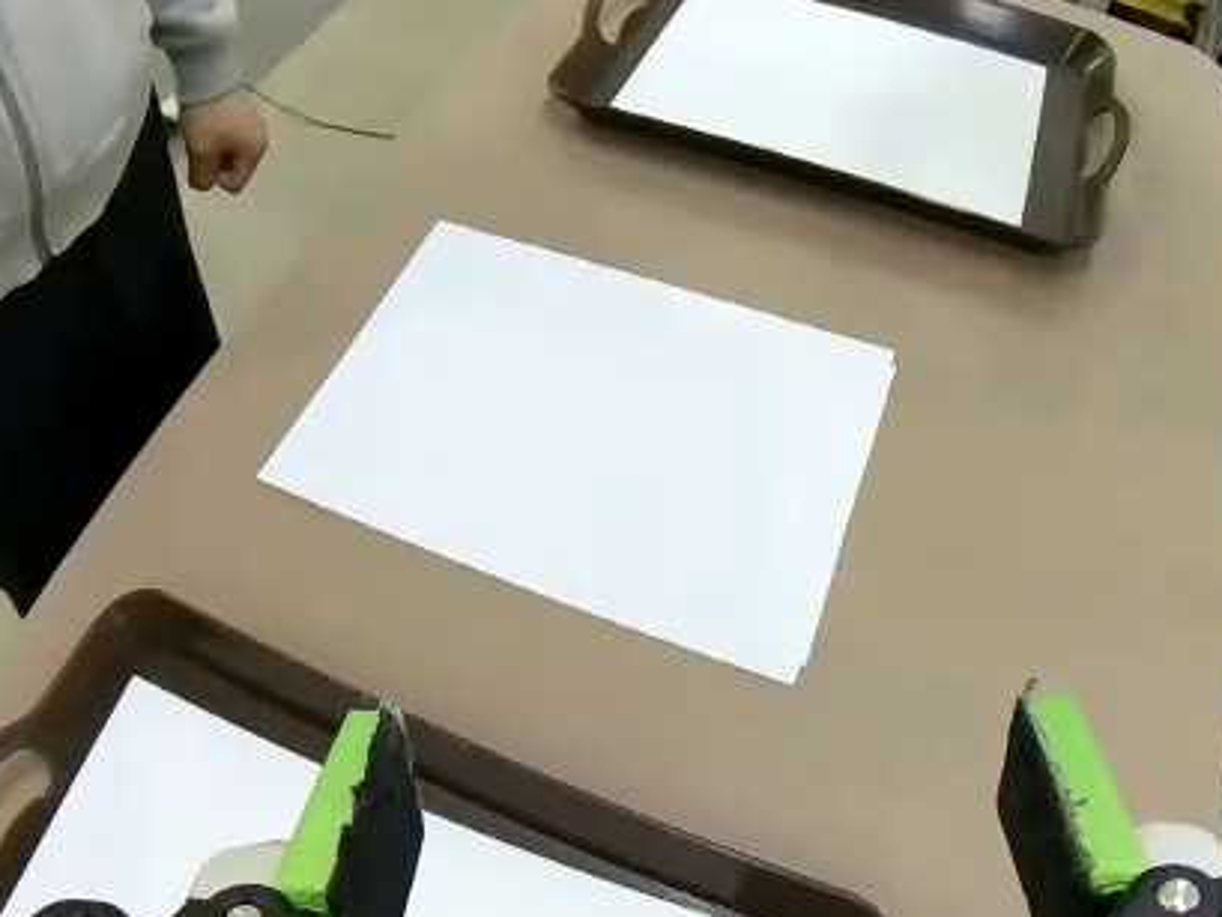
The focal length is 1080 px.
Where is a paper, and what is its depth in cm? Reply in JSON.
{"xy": [631, 446], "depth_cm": 57.4}
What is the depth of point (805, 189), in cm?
70.9
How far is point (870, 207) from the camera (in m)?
0.71
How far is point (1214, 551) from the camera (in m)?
0.56
